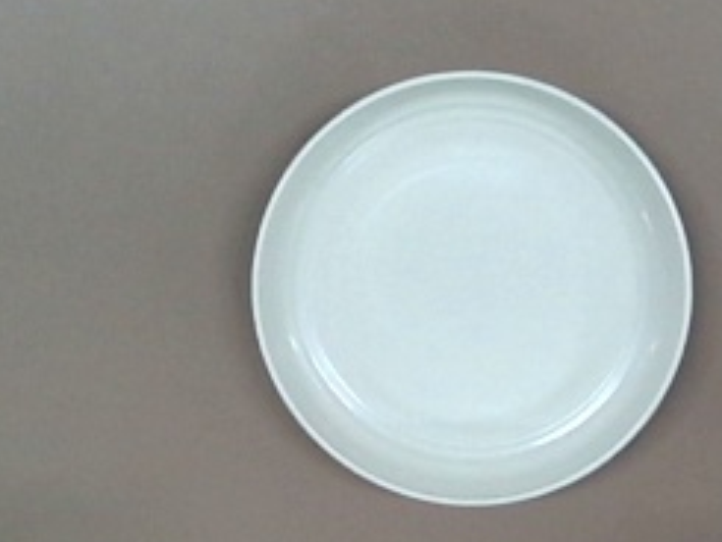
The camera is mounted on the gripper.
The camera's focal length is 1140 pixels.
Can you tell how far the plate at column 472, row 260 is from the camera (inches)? 20.9 inches.
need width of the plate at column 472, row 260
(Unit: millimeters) 198 millimeters.
